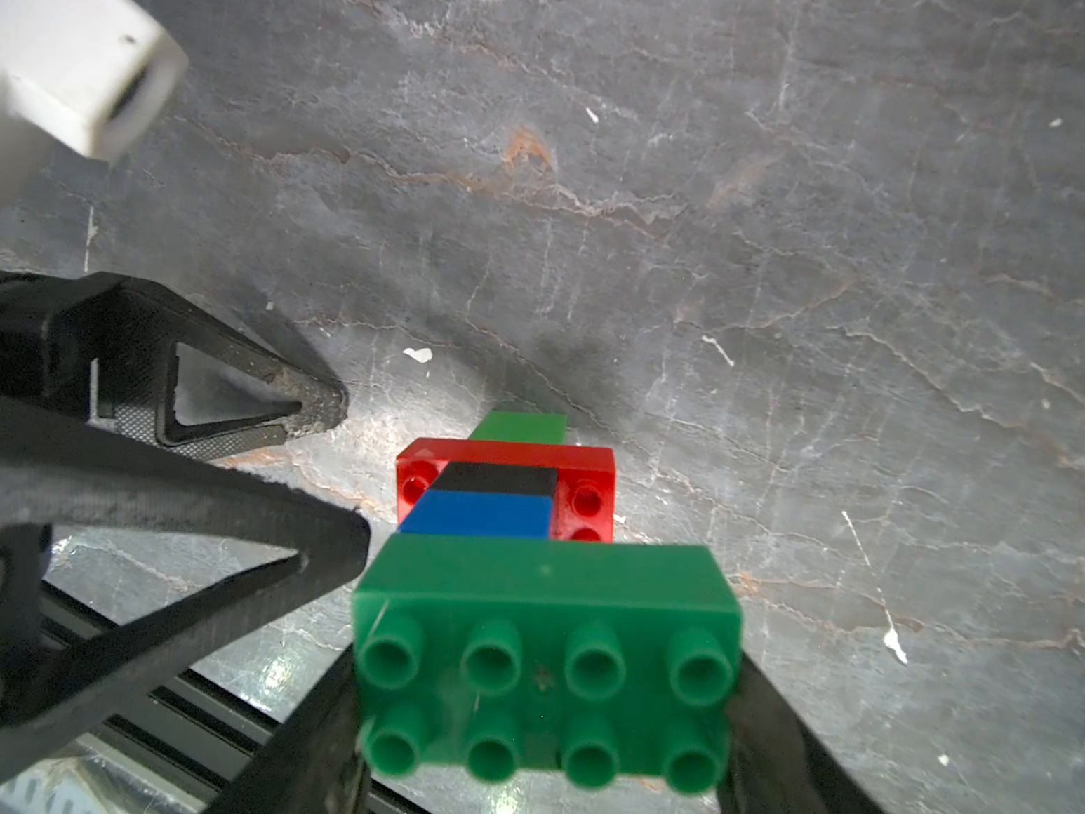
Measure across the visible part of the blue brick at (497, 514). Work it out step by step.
True span: about 3.1 cm
Edges: (411, 510), (551, 517)
Span in the image = sqrt((551 - 411)^2 + (517 - 510)^2) = 140 px
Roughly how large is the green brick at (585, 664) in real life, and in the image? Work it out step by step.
True span: about 6.0 cm
Edges: (356, 655), (736, 671)
Span in the image = sqrt((736 - 356)^2 + (671 - 655)^2) = 380 px
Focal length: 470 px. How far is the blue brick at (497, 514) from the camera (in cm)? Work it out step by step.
Depth = focal length * true span / span in the image = 470 * 3.1 / 140 = 10.4 cm
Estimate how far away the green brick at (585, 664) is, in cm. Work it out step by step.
Depth = focal length * true span / span in the image = 470 * 6.0 / 380 = 7.4 cm
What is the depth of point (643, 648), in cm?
7.6
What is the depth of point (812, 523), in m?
0.186
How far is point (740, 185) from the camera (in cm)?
16.7
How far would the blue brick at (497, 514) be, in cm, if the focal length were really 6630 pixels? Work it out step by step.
Depth = focal length * true span / span in the image = 6630 * 3.1 / 140 = 146.8 cm
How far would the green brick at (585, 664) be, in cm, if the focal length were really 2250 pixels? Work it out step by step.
Depth = focal length * true span / span in the image = 2250 * 6.0 / 380 = 35.5 cm
